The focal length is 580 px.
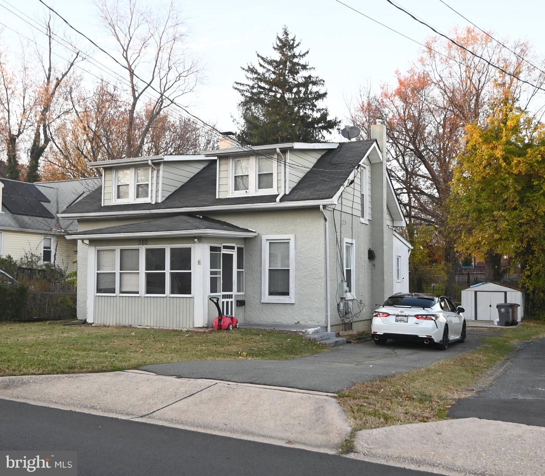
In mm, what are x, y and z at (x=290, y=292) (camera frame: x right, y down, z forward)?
(546, 1679, 17781)

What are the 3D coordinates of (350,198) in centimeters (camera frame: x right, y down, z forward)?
(263, -133, 1942)

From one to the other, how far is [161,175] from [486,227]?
1564cm

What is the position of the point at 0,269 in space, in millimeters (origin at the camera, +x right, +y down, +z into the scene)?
(-11721, 1345, 24953)

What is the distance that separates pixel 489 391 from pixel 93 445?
21.9 feet

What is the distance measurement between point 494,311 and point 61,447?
24.7 m

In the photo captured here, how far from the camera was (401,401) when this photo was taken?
812cm

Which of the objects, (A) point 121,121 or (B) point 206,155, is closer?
(B) point 206,155

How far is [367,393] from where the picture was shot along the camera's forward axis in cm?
839

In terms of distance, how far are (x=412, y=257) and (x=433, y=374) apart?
93.7 feet

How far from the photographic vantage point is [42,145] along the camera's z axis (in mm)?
40625

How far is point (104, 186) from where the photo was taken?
21359mm

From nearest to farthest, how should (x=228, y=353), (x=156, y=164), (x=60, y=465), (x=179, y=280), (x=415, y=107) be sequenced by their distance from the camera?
(x=60, y=465) → (x=228, y=353) → (x=179, y=280) → (x=156, y=164) → (x=415, y=107)

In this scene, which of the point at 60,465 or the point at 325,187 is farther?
the point at 325,187

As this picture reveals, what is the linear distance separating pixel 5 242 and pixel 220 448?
97.0 ft

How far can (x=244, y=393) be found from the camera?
26.9 ft

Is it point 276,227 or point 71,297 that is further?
point 71,297

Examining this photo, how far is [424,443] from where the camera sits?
634 cm

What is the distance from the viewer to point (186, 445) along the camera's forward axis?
6.33m

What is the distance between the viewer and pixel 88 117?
3925cm

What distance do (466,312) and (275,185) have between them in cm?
1431

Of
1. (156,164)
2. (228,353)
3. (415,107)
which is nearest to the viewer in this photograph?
(228,353)

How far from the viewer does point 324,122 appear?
4619cm
